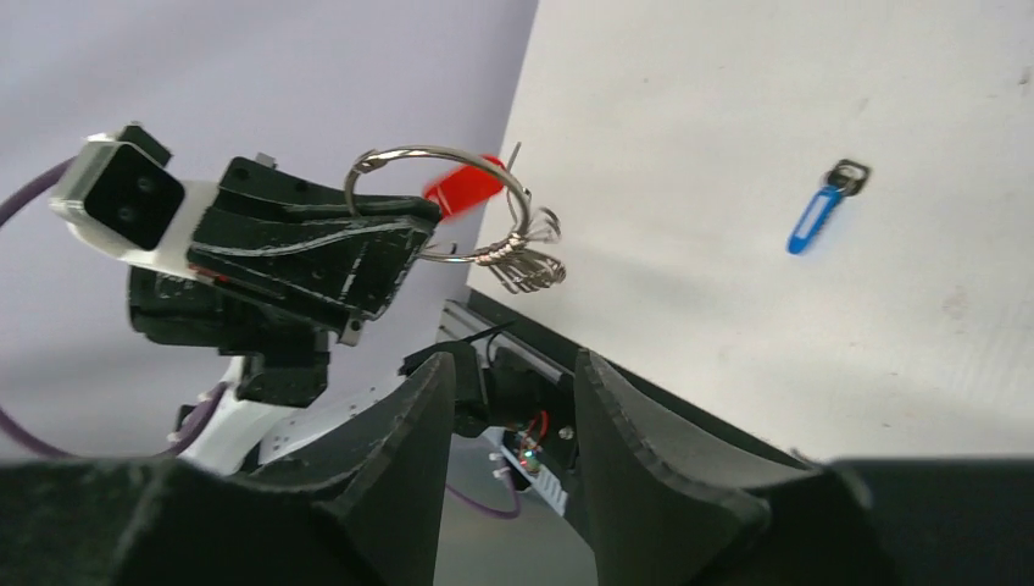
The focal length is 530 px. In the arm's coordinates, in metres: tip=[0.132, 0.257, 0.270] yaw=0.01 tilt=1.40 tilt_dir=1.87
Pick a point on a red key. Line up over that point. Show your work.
Red key: at (454, 200)
Going straight down, the gripper lands at: (933, 419)
Gap right in the image ≈ -0.093 m
Gap up in the image ≈ 0.105 m
Image right, in the arm's axes = (cos(yaw), sin(yaw)) = (cos(0.01), sin(0.01)) = (1.000, 0.010)
Image up, in the arm's axes = (-sin(yaw), cos(yaw)) = (-0.010, 1.000)
Move = gap right × image right + gap up × image up = -0.093 × (1.000, 0.010) + 0.105 × (-0.010, 1.000) = (-0.094, 0.104) m
New position = tip + move = (0.132, 0.257) + (-0.094, 0.104) = (0.038, 0.361) m
Length of the move = √((-0.094)² + 0.104²) = 0.140 m
Lined up before the move (within 0.02 m)? 0.140 ≥ 0.02, so no
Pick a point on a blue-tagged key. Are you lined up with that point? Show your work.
Blue-tagged key: at (845, 180)
Going straight down, the gripper lands at: (933, 419)
Gap right in the image ≈ -0.010 m
Gap up in the image ≈ 0.150 m
Image right, in the arm's axes = (cos(yaw), sin(yaw)) = (cos(0.01), sin(0.01)) = (1.000, 0.010)
Image up, in the arm's axes = (-sin(yaw), cos(yaw)) = (-0.010, 1.000)
Move = gap right × image right + gap up × image up = -0.010 × (1.000, 0.010) + 0.150 × (-0.010, 1.000) = (-0.011, 0.150) m
New position = tip + move = (0.132, 0.257) + (-0.011, 0.150) = (0.121, 0.407) m
Length of the move = √((-0.011)² + 0.150²) = 0.150 m
Lined up (within 0.02 m)? 0.150 ≥ 0.02, so no
